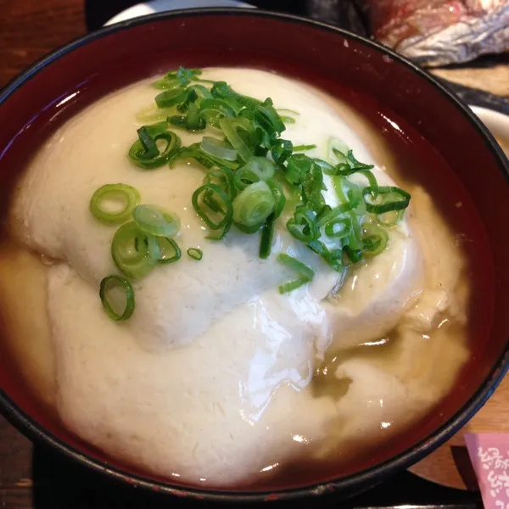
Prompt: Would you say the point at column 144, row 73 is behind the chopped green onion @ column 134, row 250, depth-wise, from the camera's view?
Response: Yes

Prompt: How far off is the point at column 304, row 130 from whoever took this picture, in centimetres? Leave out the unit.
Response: 21.2

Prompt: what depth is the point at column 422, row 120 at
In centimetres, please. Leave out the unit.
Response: 23.8

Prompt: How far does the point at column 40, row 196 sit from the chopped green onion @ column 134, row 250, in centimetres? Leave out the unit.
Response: 3.5

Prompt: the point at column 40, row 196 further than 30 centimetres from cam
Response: No

